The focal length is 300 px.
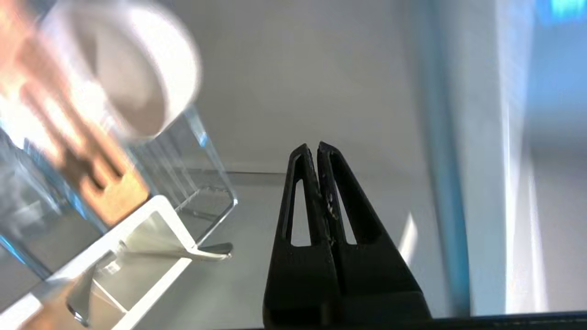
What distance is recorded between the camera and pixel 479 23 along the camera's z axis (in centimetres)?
23.2

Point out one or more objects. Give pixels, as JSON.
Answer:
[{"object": "cream-white bowl", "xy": [138, 78]}, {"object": "fork", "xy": [202, 251]}]

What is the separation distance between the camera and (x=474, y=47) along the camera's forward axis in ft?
0.794

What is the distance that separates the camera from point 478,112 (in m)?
0.268
